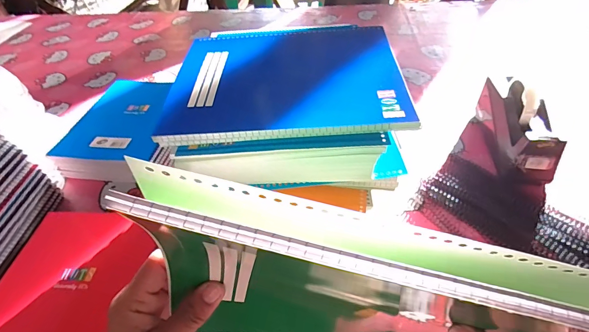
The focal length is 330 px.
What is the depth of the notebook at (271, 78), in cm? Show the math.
Endpoints: (152, 133), (418, 115)
Actual size ≈ 30.4 cm
Apparent size = √((418 − 152)² + (133 − 115)²) = 267 px
Distance from the camera = focal length × actual size / apparent size = 330 × 30.4 / 267 = 37.6 cm
